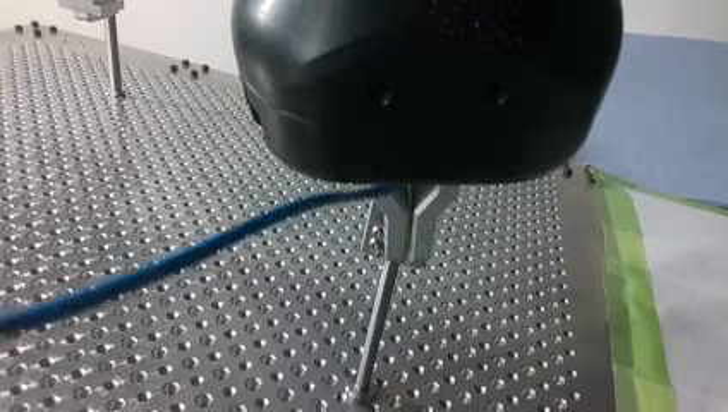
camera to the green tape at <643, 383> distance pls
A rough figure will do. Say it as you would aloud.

thirty-six centimetres

